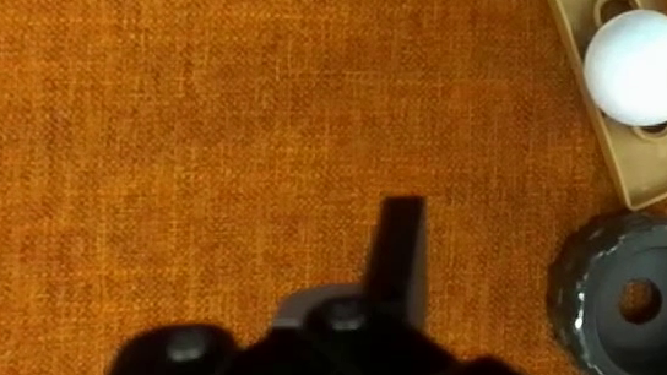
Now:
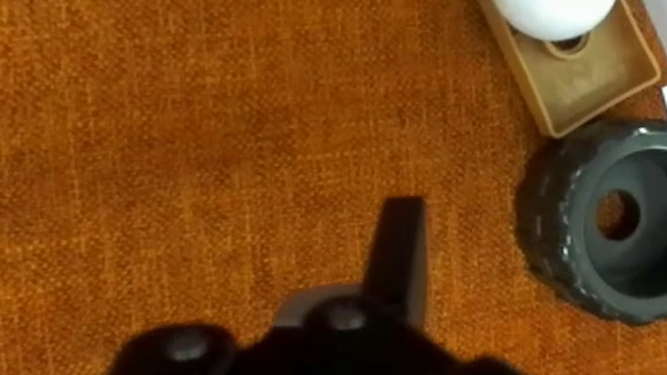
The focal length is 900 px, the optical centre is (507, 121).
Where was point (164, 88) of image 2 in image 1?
[252, 153]
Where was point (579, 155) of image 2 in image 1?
[604, 241]
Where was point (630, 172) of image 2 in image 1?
[657, 263]
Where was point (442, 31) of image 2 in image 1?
[492, 124]
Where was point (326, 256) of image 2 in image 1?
hidden
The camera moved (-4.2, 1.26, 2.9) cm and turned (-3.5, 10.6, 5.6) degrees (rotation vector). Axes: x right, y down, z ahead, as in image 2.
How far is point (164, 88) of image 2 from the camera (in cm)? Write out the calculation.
Match in image 1: (252, 153)
Lens distortion: small
With the camera's turn undone = (252, 153) rotated by (3.5, -10.6, -5.6) degrees = (63, 133)
Parallax in x = 63 - 164 = -101 px
Pixels from centre = 63 - 507 = -444 px
Depth = (focal length · move right - pixels from centre · move ahead) / parallax = (900 · (-4.2) - (-444) · 2.9) / (-101) = (-3780 - (-1287.6)) / (-101) = -2492.4 / (-101) = 24.7 cm
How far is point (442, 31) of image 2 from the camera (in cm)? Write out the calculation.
Match in image 1: (492, 124)
Lens distortion: small
With the camera's turn undone = (492, 124) rotated by (3.5, -10.6, -5.6) degrees = (321, 78)
Parallax in x = 321 - 442 = -121 px
Pixels from centre = 321 - 507 = -186 px
Depth = (focal length · move right - pixels from centre · move ahead) / parallax = (900 · (-4.2) - (-186) · 2.9) / (-121) = (-3780 - (-539.4)) / (-121) = -3240.6 / (-121) = 26.8 cm
